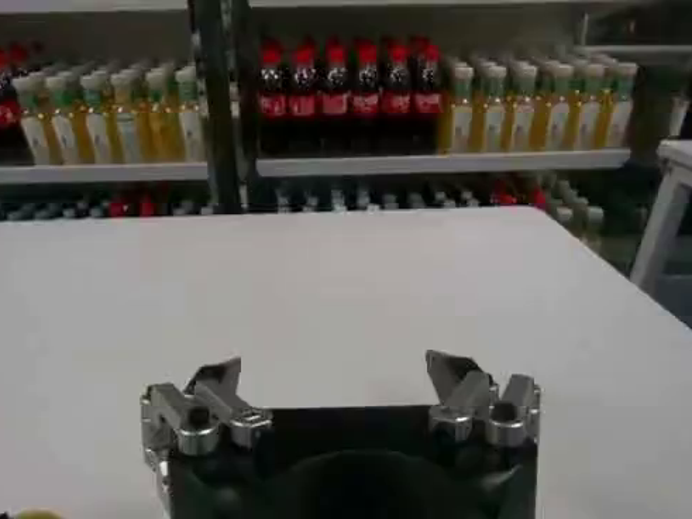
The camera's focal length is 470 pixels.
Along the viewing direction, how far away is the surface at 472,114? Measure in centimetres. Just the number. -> 108.8
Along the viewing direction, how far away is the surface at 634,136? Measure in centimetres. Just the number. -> 111.3
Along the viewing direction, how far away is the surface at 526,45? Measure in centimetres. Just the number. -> 134.7
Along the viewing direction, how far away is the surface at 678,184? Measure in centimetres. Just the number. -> 96.4
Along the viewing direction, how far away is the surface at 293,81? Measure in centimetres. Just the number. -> 104.4
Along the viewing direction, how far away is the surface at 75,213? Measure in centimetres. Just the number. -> 119.1
